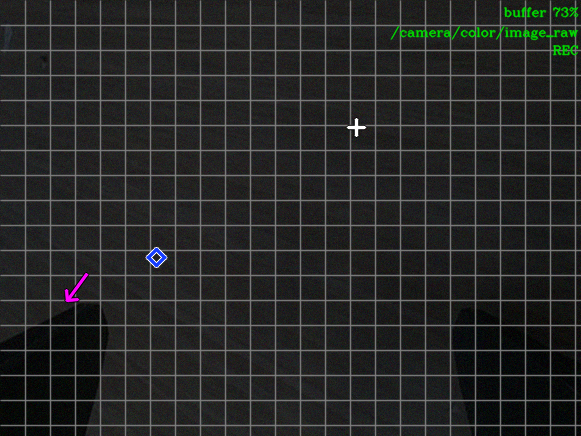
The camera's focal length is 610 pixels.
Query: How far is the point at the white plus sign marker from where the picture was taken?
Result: Roughly 175mm from the viewpoint.
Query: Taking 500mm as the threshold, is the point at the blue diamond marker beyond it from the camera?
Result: no
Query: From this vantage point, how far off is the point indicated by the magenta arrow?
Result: The depth is 285mm.
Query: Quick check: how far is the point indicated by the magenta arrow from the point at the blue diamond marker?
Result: That's roughly 75mm.
